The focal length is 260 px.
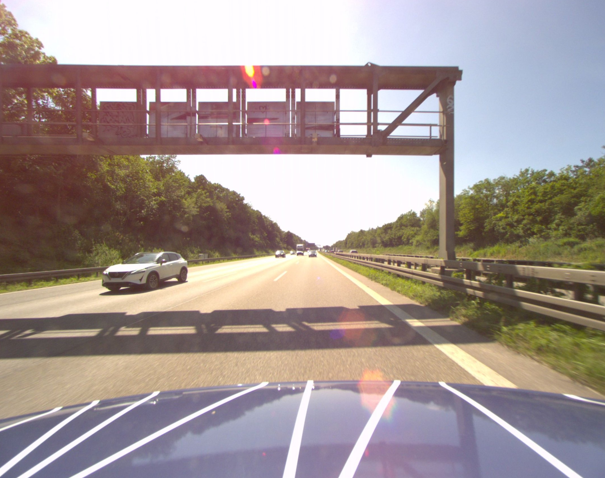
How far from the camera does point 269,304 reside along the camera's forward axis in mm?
7815

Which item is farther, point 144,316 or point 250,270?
point 250,270

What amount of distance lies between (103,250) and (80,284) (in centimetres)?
998

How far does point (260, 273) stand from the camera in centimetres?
1853

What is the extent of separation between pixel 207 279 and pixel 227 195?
5621cm

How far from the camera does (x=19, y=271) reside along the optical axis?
16248 millimetres

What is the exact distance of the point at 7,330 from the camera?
19.9 ft

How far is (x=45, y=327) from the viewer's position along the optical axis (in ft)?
20.0

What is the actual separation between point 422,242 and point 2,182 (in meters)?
74.8

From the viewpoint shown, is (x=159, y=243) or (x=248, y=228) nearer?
(x=159, y=243)

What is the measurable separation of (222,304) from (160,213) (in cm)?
3293

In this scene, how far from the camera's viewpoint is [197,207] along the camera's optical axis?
48278mm

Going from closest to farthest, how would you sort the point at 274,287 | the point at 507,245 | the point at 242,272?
the point at 274,287
the point at 242,272
the point at 507,245

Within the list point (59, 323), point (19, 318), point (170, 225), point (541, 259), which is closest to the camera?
point (59, 323)

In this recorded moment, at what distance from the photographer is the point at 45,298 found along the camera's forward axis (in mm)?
10464

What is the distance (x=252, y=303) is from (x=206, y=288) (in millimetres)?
4546

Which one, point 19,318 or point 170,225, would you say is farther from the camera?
point 170,225

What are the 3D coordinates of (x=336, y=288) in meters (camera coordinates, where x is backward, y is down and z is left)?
(-10.50, 2.06, -1.41)

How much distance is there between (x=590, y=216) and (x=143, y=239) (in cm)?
5134

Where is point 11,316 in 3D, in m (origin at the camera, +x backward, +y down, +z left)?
(-7.44, 2.21, 8.26)

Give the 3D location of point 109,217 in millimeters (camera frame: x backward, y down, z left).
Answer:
(-33175, -2614, 24139)

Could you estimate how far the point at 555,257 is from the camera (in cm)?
2703

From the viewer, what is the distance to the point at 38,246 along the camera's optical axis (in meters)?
19.8
